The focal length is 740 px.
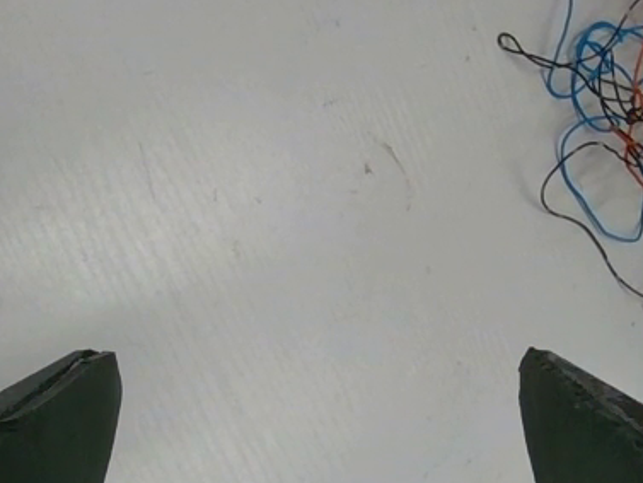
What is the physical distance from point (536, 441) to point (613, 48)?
1.168 ft

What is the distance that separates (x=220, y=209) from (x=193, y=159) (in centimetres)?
2.4

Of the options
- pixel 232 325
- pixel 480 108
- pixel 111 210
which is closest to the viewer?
pixel 111 210

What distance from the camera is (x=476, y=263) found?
386 mm

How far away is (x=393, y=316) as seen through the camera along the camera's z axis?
0.362 meters

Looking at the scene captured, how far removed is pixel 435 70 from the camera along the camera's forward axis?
376 mm

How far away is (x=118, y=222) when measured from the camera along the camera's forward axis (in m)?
0.303

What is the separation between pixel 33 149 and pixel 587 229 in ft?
0.975

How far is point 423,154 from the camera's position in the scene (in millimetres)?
372

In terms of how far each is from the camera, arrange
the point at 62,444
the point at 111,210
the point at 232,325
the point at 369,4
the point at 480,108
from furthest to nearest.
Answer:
the point at 480,108 → the point at 369,4 → the point at 232,325 → the point at 111,210 → the point at 62,444

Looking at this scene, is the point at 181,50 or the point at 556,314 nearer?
the point at 181,50

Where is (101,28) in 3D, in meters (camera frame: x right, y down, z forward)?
(-0.088, -0.085, 0.301)

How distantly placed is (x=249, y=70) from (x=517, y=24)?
0.159m

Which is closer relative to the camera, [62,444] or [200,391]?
[62,444]

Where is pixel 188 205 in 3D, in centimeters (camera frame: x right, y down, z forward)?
(-5.7, -1.5, 31.6)

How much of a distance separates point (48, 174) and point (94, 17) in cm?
6.6

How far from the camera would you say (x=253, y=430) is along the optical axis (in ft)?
1.077

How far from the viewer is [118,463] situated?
30.1cm

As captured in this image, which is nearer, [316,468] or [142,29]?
[142,29]

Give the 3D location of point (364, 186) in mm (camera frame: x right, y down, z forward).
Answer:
(20, -26, 356)

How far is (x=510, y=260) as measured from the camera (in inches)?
15.62

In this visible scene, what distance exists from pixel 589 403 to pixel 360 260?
246mm

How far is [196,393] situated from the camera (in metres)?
0.316
